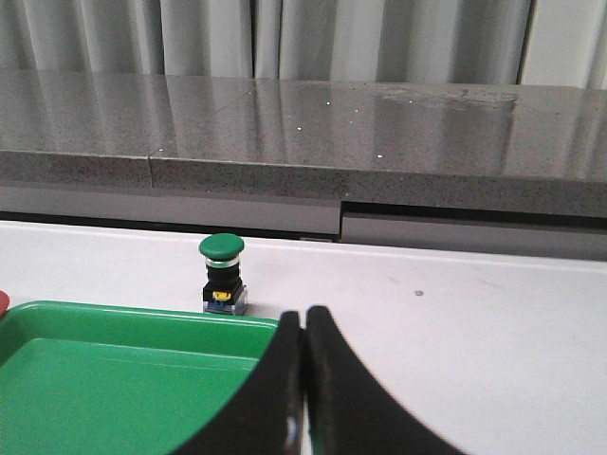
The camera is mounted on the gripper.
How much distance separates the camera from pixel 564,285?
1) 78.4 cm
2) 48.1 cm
2
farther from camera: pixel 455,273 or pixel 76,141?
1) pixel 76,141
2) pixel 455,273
1
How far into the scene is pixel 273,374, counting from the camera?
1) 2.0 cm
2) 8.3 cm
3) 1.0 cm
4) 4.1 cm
2
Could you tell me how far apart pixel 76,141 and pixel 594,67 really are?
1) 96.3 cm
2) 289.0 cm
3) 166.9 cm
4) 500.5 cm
1
